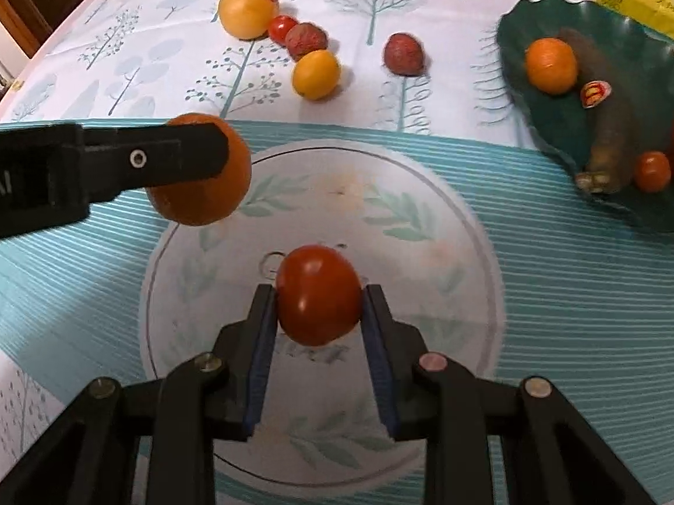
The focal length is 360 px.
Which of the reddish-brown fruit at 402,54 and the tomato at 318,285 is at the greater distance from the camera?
The reddish-brown fruit
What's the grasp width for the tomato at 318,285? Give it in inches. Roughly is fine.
1 inch
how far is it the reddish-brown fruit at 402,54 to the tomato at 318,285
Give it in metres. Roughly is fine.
0.18 metres
